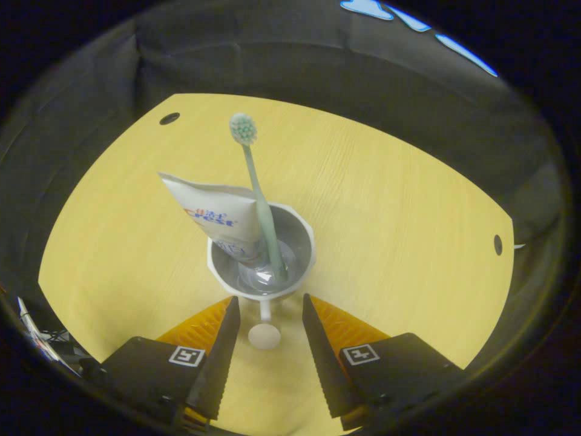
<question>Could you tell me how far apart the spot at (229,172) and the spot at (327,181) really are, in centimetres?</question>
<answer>The real-world distance between the spot at (229,172) and the spot at (327,181) is approximately 15.1 centimetres.</answer>
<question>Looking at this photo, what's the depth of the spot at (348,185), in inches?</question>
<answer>From the viewpoint of this photo, the spot at (348,185) is 11.1 inches away.</answer>
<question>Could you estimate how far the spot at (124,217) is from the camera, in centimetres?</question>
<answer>From the viewpoint of this photo, the spot at (124,217) is 23.9 centimetres away.</answer>
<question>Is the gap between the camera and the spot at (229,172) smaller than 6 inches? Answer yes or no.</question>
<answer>No.</answer>
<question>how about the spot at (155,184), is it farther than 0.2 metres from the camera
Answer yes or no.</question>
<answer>Yes.</answer>
